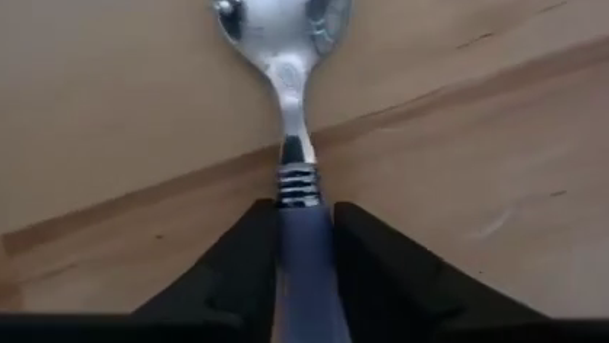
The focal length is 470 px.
The point at (x=345, y=101) appears at a camera distance of 12.0cm.
The point at (x=119, y=169) lies at roughly 11.6cm from the camera.
The actual distance between the point at (x=330, y=292) and the point at (x=503, y=61) is close to 7.4cm.
The camera is separated from the point at (x=458, y=157) by 12.2cm.
The distance from the point at (x=345, y=101) to the point at (x=198, y=42) is 4.0cm.
